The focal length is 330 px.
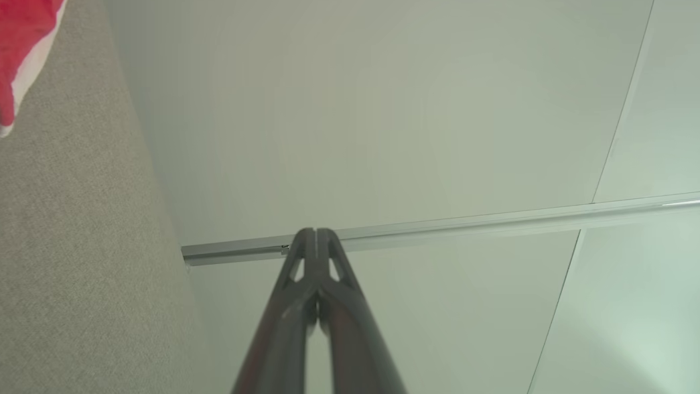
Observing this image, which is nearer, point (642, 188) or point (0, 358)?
point (0, 358)

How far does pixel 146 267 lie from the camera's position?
297 mm

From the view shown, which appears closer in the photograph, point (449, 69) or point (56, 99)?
point (56, 99)

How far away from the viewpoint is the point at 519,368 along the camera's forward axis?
44.01 inches

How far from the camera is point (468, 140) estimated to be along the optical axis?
0.73 m

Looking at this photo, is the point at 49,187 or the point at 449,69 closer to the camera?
the point at 49,187

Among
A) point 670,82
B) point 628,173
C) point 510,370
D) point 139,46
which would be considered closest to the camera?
point 139,46

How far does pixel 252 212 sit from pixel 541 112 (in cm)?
65.9

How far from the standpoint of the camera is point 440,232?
2.695 feet

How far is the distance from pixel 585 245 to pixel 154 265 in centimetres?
101.4

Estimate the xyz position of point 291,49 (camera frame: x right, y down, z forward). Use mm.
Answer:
(-106, -264, 589)

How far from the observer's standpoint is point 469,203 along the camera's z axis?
2.634 ft

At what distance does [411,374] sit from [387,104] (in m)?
0.84

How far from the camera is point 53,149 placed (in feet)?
0.64

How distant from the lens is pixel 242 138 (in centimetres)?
63.7

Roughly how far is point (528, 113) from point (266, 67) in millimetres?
549

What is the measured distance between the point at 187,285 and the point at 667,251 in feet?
4.11

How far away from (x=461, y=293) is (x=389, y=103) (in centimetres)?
57.0

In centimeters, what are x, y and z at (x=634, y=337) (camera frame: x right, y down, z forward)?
(96.5, 47.6, 112.1)

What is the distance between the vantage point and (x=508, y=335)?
1.03 m

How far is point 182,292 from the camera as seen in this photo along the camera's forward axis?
38.7 cm

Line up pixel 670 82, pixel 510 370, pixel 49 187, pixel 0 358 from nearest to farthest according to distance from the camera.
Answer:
pixel 0 358
pixel 49 187
pixel 670 82
pixel 510 370

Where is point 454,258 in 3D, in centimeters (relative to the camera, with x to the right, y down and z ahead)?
(27.0, 16.2, 86.8)
